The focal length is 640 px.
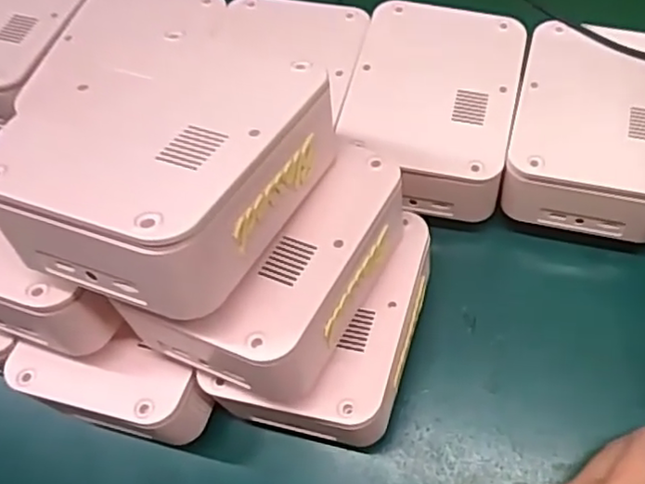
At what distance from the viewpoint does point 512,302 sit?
37.6 cm

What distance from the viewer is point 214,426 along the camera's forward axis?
369 millimetres

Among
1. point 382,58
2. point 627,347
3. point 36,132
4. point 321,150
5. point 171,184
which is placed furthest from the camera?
point 382,58

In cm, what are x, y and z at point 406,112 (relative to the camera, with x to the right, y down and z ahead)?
(5.1, -7.3, 37.3)

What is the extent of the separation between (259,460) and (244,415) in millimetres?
38

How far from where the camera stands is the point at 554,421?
13.46 inches

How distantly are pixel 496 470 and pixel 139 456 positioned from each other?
204 mm

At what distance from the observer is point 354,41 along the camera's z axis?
0.414 meters

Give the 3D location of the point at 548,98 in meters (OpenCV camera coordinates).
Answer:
(0.132, -0.083, 0.364)

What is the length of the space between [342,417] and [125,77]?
18.2 centimetres

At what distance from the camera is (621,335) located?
1.158ft

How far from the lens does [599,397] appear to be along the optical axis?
342 mm

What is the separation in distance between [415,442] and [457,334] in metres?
0.068

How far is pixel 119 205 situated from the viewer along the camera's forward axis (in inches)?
9.41

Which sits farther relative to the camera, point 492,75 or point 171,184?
point 492,75

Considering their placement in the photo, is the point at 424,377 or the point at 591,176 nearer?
the point at 591,176

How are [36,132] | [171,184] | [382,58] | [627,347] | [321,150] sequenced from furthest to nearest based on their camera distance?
[382,58], [627,347], [321,150], [36,132], [171,184]

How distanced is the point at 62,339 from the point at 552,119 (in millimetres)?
279

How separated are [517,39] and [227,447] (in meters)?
0.300

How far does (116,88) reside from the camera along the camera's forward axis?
29.7cm

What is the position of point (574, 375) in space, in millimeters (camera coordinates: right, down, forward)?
(148, 79, 351)

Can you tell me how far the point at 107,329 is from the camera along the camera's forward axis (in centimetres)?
32.7
